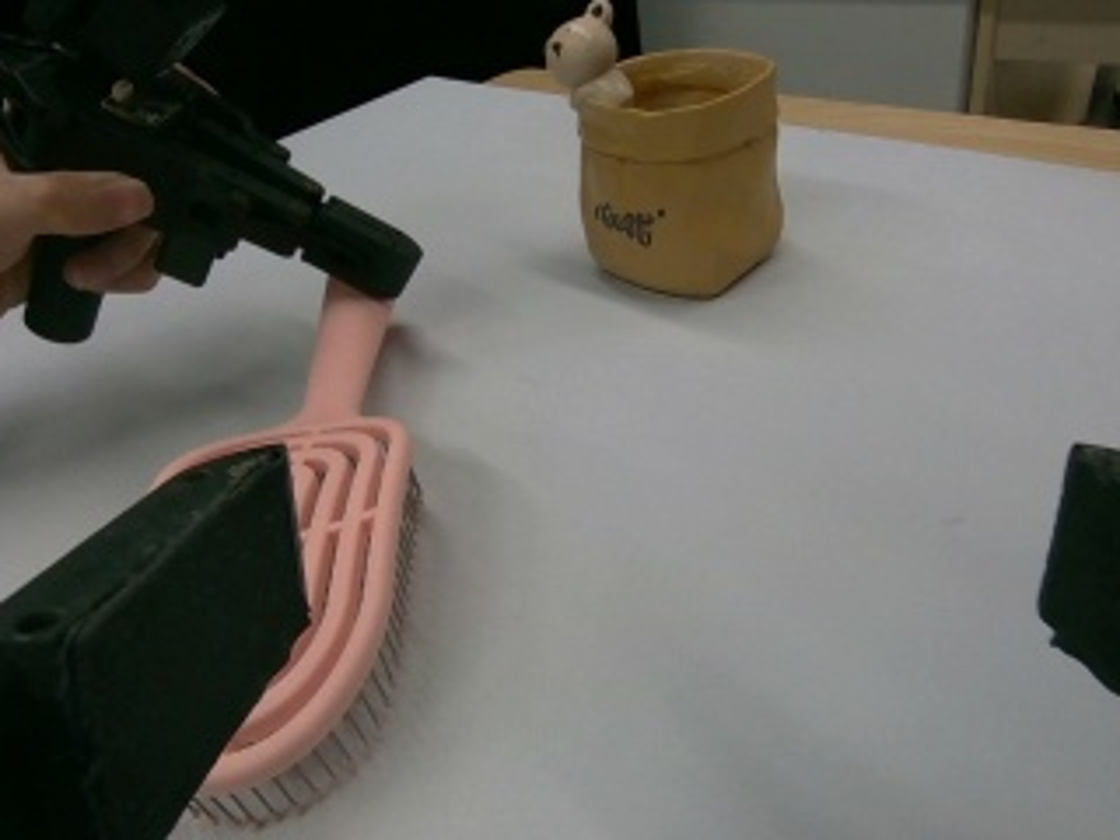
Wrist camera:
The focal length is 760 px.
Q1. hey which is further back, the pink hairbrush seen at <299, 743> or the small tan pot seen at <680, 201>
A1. The small tan pot

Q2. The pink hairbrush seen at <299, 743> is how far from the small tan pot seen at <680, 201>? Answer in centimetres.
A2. Roughly 21.4 cm

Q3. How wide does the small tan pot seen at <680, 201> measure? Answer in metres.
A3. Roughly 0.075 m

